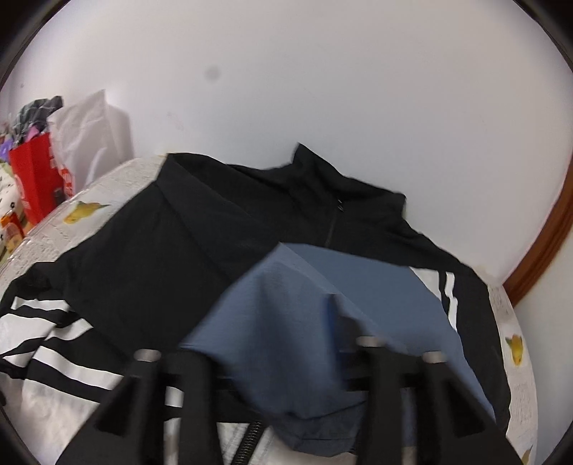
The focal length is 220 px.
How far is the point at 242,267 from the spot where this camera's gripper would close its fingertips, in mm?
93

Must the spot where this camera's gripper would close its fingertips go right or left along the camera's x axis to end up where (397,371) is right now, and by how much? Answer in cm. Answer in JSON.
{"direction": "right", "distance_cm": 3.8}

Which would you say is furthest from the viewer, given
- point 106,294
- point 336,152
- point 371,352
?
point 336,152

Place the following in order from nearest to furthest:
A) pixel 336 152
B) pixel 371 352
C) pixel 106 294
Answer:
pixel 371 352 → pixel 106 294 → pixel 336 152

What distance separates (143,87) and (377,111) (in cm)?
43.8

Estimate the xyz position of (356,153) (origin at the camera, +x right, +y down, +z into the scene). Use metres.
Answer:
(0.109, -0.147, 0.327)

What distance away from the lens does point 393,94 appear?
253mm

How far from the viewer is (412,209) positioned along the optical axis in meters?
0.36

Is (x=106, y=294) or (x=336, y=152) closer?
(x=106, y=294)

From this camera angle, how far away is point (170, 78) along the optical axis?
279mm

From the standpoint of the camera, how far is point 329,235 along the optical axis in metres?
0.28

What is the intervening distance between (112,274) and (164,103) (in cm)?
33.7

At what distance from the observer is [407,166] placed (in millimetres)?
316

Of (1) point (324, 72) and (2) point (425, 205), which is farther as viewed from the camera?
(2) point (425, 205)

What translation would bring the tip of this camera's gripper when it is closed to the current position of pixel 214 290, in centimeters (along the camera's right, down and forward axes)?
(-6.5, 0.4, 5.2)

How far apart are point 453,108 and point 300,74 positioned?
0.25m

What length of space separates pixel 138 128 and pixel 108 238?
311 mm

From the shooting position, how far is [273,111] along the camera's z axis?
309mm

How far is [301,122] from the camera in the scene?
1.029ft

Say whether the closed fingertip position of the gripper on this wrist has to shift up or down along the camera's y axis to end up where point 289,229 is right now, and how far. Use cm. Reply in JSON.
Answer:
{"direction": "up", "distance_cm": 5.5}

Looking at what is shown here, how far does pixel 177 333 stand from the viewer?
0.14 metres

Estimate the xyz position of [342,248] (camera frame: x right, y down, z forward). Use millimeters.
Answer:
(65, 5, 268)

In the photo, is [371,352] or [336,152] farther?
[336,152]

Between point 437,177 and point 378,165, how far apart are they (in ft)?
0.37

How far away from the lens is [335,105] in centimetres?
28.8

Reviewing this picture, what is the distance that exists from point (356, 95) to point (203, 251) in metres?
0.30

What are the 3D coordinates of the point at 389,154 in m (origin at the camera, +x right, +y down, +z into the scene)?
(0.164, -0.146, 0.314)
